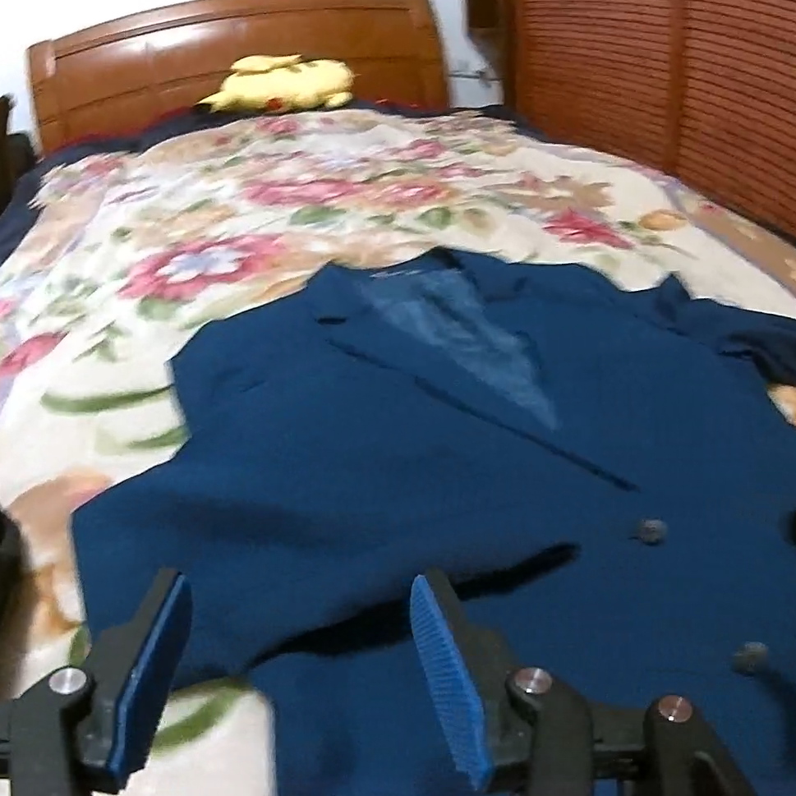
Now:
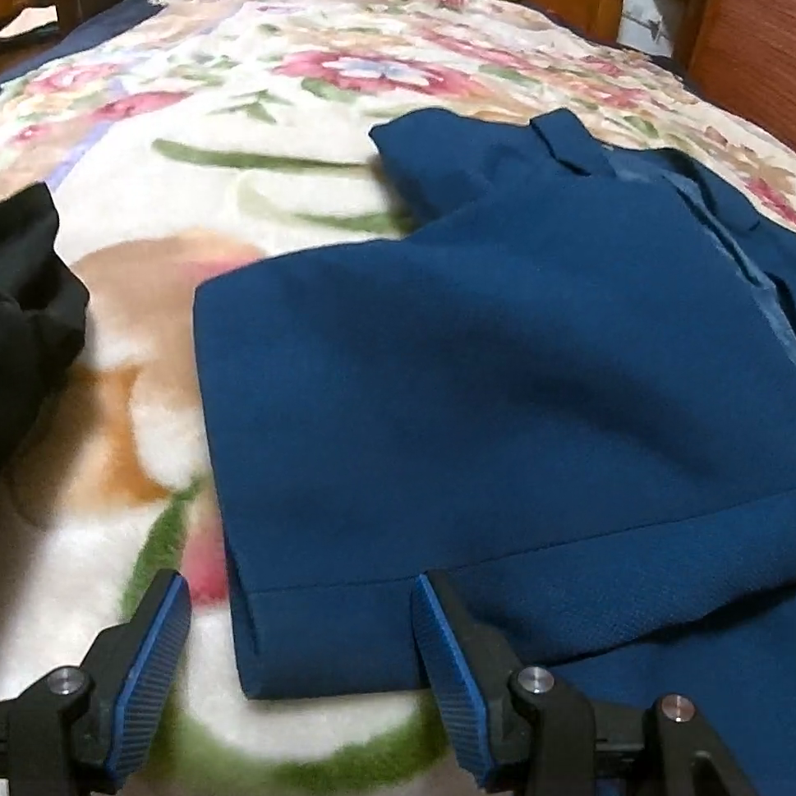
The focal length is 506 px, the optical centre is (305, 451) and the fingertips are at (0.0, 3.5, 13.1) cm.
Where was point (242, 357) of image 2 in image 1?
[100, 551]
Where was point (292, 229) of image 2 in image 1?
[127, 457]
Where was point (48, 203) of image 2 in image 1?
out of view
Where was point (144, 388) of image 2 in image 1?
[57, 574]
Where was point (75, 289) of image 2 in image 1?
[11, 530]
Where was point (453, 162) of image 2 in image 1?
[222, 371]
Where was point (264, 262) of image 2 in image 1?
[108, 490]
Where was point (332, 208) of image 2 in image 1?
[152, 432]
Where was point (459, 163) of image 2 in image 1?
[228, 369]
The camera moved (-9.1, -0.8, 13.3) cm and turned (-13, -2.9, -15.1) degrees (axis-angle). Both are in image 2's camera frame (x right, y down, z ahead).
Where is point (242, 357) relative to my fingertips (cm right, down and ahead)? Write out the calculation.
Match in image 1: (100, 551)
Lens distortion: too large to triangulate
Depth ≈ 13.7 cm
Right of the camera = (x - centre x) × depth / focal length = (242 - 305) × 13.7 / 506 = -1.7 cm
Down from the camera = (y - centre y) × depth / focal length = (357 - 451) × 13.7 / 506 = -2.5 cm
Offset = (right, down, depth) - fingertips = (-1.7, -2.5, 13.7) - (0.0, 3.5, 13.1) = (-1.7, -6.0, 0.6) cm
If I closed now, would that point be between the fingertips? no
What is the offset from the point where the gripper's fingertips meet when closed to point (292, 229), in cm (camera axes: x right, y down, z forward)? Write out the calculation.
Match in image 1: (127, 457)
Lens distortion: too large to triangulate
Depth ≈ 19.9 cm
Right of the camera ≈ -0.6 cm
Down from the camera ≈ -9.4 cm
Offset = (right, down, depth) - fingertips = (-0.6, -9.4, 19.9) - (0.0, 3.5, 13.1) = (-0.6, -12.9, 6.8) cm
If I closed now, would that point be between the fingertips? no
